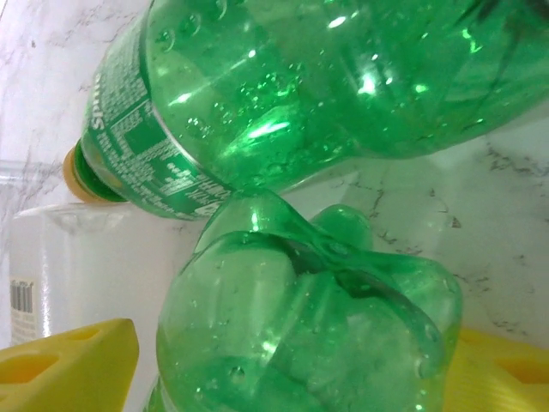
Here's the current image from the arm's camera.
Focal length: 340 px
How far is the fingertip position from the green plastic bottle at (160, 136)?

61 millimetres.

